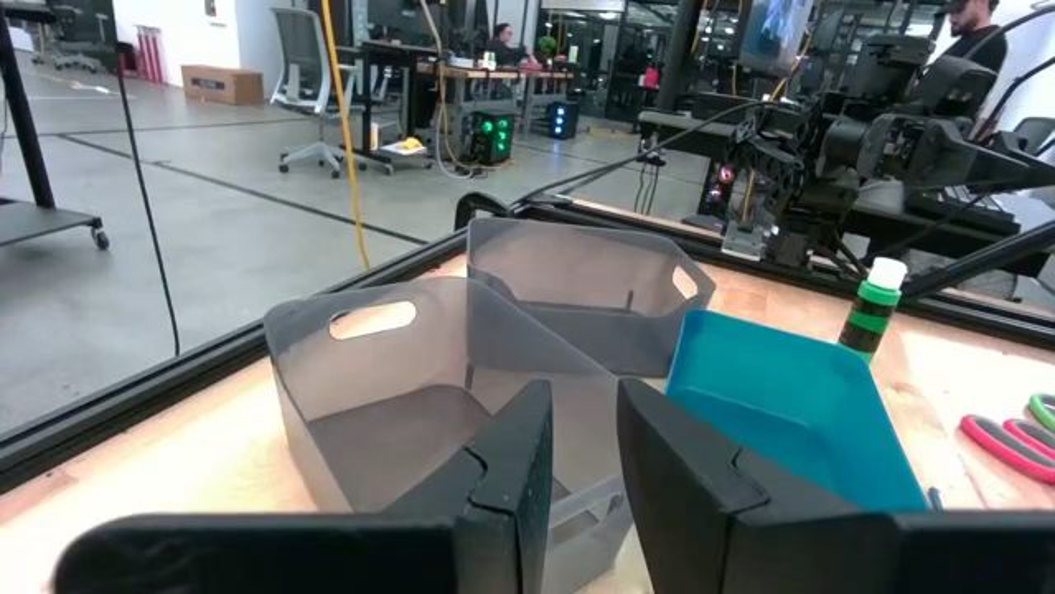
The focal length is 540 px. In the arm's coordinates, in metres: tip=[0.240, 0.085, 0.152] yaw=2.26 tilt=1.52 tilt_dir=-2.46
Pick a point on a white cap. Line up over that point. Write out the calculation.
White cap: at (887, 273)
Going straight down, the gripper lands: below the image
Error right in the image ≈ 0.265 m
Error up in the image ≈ 0.283 m
Image right, in the arm's axes = (cos(yaw), sin(yaw)) = (cos(2.26), sin(2.26)) = (-0.636, 0.772)
Image up, in the arm's axes = (-sin(yaw), cos(yaw)) = (-0.772, -0.636)
Move = error right × image right + error up × image up = 0.265 × (-0.636, 0.772) + 0.283 × (-0.772, -0.636) = (-0.387, 0.025) m
Goal = tip + move = (0.240, 0.085) + (-0.387, 0.025) = (-0.147, 0.110) m
Length of the move = √((-0.387)² + 0.025²) = 0.388 m
Lined up to begin with (within 0.02 m)? 0.388 ≥ 0.02, so no
